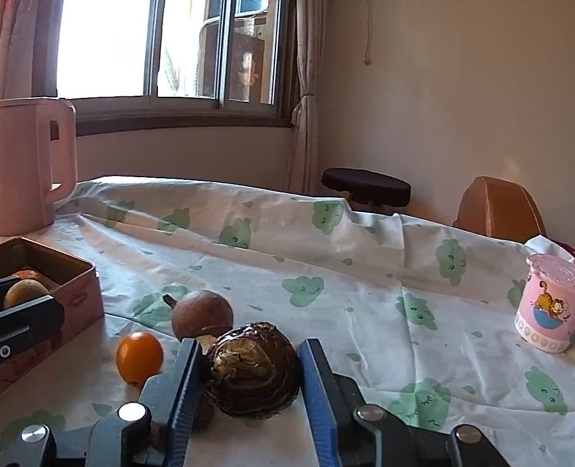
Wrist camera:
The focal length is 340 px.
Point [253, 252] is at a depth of 0.41 m.
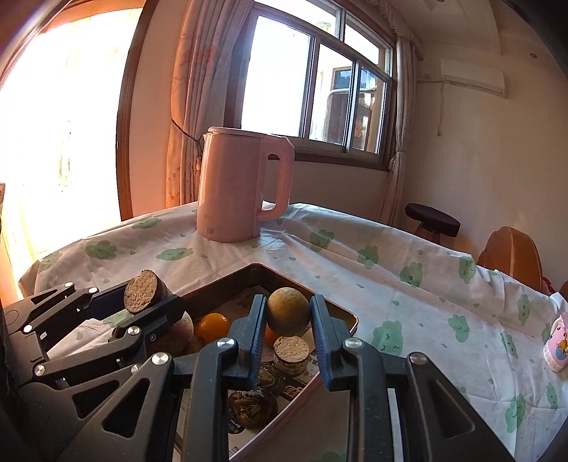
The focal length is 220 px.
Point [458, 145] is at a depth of 1.60 m.
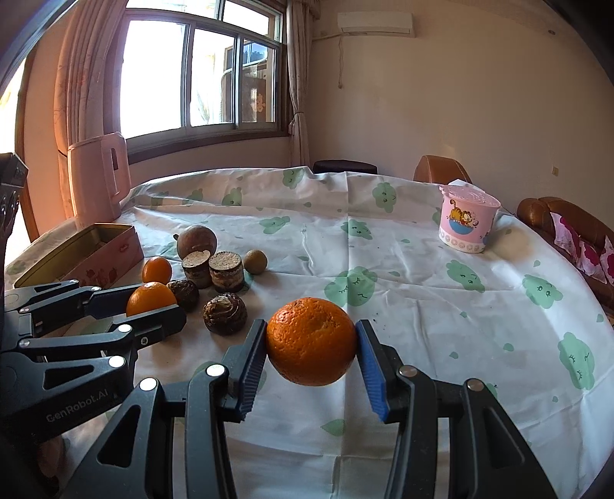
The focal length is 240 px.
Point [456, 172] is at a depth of 1.08 m.
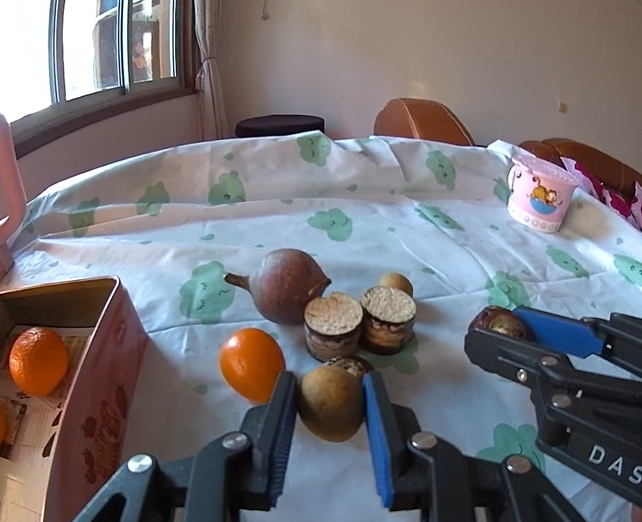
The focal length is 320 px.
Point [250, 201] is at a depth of 0.34 m.
